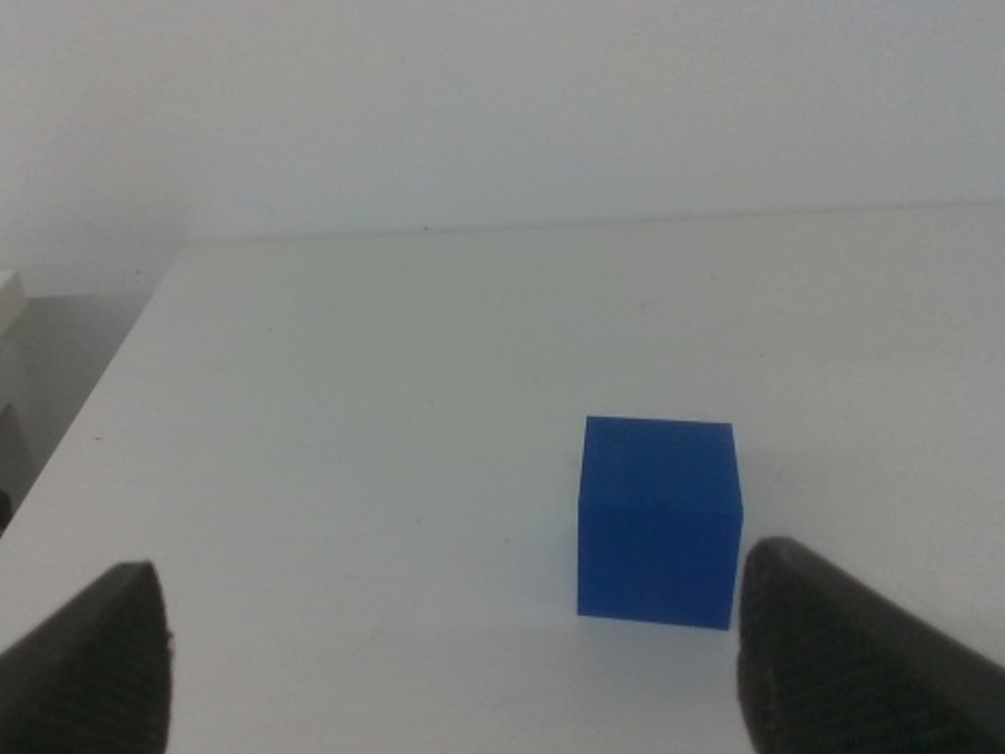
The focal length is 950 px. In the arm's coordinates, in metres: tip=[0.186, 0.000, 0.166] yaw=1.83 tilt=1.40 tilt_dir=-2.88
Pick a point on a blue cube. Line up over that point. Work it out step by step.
Blue cube: pixel (658, 520)
Going straight down, the gripper lands: below the picture
Error right in the picture: about 0.063 m
Error up in the picture: about 0.150 m
Picture right, in the arm's axes = (cos(yaw), sin(yaw)) = (cos(1.83), sin(1.83)) = (-0.256, 0.967)
Picture up, in the arm's axes = (-sin(yaw), cos(yaw)) = (-0.967, -0.256)
Move = error right * picture right + error up * picture up = 0.063 * (-0.256, 0.967) + 0.150 * (-0.967, -0.256) = (-0.161, 0.023) m
Target = tip + move = (0.186, 0.000) + (-0.161, 0.023) = (0.025, 0.023) m
Length of the move = sqrt((-0.161)^2 + 0.023^2) = 0.163 m
Lined up to begin with (within 0.02 m)? 0.163 >= 0.02, so no
